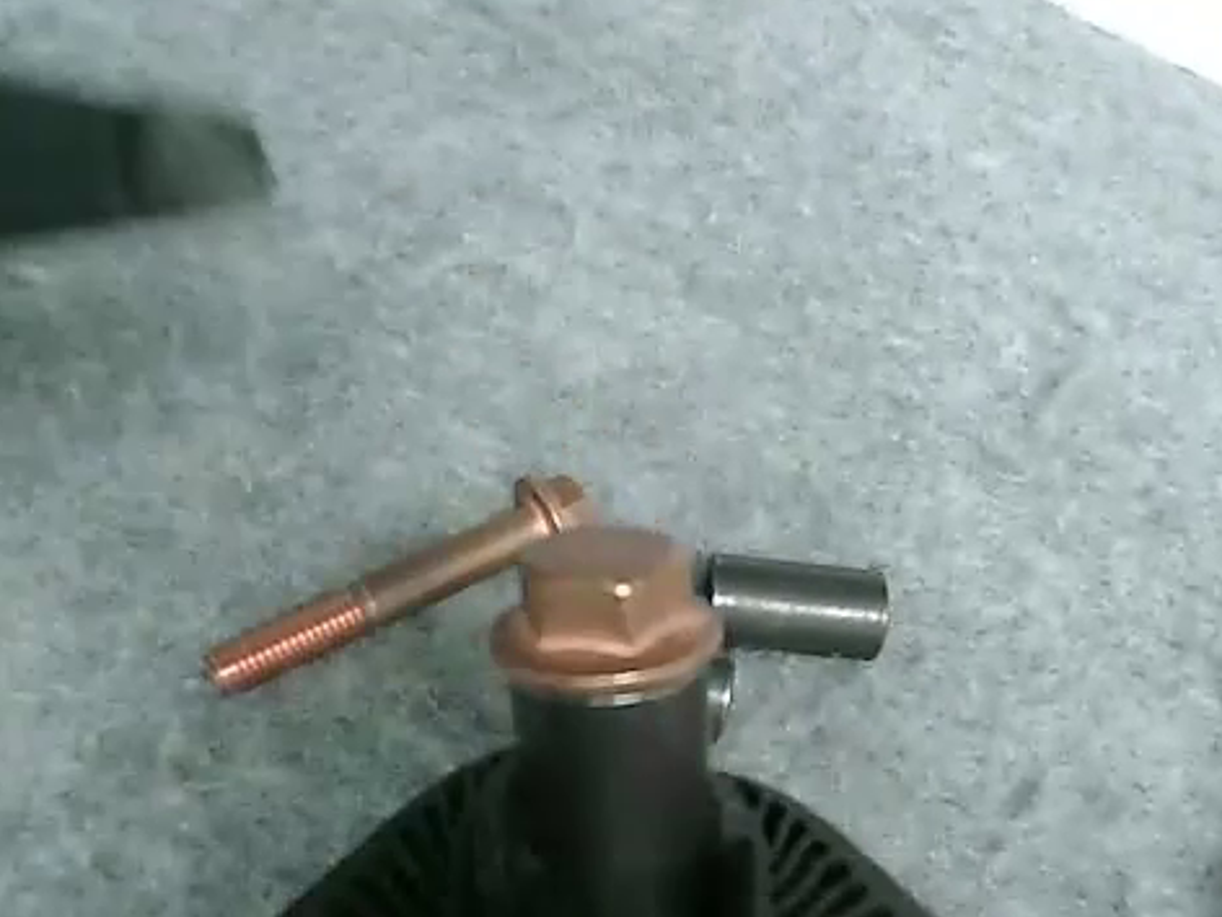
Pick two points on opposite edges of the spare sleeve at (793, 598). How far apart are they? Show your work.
Physical span ≈ 1.7 cm
Opposite edges: (789, 654), (797, 564)
Span in pixels = √((797 − 789)² + (654 − 564)²) = 90 px
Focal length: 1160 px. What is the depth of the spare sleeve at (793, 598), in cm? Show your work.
Distance = focal length × physical span ÷ span in pixels = 1160 × 1.7 ÷ 90 = 21.9 cm
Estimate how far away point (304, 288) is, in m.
0.260
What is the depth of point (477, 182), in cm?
29.5
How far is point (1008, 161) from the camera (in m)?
0.347
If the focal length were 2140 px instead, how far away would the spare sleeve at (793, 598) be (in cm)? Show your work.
Distance = focal length × physical span ÷ span in pixels = 2140 × 1.7 ÷ 90 = 40.4 cm
